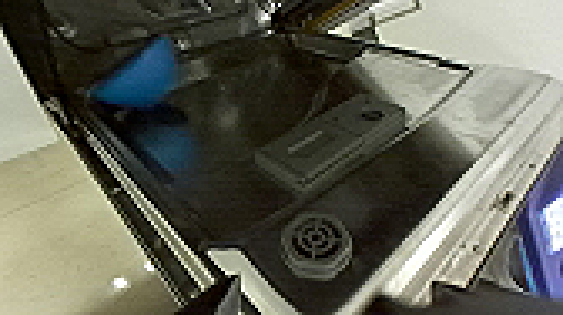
Question: Ignore everything else; how wide is the round vented cap at (316, 236)? (Unit: centimeters)
Answer: My estimate is 4.5 cm.

